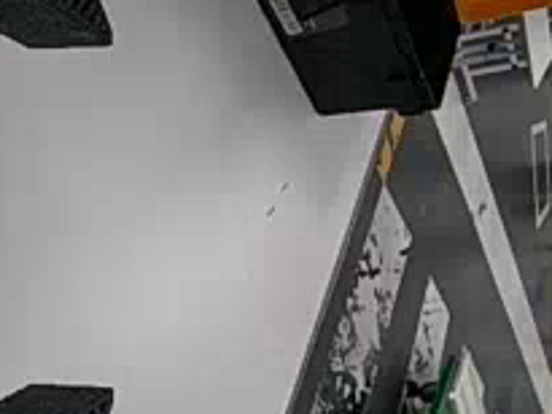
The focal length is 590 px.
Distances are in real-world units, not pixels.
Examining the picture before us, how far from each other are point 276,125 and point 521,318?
4.966 m

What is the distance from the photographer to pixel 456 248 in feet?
11.732

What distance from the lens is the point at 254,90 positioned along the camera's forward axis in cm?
59.4

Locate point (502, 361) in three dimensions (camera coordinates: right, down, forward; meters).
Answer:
(1.748, 1.198, 4.365)

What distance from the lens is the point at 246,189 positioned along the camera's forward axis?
571mm

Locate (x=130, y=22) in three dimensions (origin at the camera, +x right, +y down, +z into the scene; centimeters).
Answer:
(-11.1, -14.2, 46.3)

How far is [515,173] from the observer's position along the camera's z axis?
16.843ft

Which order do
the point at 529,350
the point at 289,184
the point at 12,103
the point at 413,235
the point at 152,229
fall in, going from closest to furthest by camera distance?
1. the point at 12,103
2. the point at 152,229
3. the point at 289,184
4. the point at 413,235
5. the point at 529,350

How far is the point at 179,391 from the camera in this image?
475 millimetres

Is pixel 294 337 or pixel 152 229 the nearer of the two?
pixel 152 229

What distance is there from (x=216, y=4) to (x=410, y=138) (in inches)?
102.32

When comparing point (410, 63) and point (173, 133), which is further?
point (410, 63)

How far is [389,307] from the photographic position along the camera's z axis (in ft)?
8.715

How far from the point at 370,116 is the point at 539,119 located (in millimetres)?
6423

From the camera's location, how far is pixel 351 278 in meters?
2.364

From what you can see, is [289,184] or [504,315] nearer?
[289,184]

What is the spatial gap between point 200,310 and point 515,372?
193.43 inches

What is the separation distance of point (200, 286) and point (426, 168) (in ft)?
9.329

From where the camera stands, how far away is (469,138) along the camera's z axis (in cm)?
395.6

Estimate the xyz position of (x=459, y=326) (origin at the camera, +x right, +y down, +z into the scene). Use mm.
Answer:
(1130, 740, 3514)

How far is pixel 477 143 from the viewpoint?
13.538ft

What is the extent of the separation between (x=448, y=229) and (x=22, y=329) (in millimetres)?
3314

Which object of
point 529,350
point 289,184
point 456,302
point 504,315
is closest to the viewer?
point 289,184
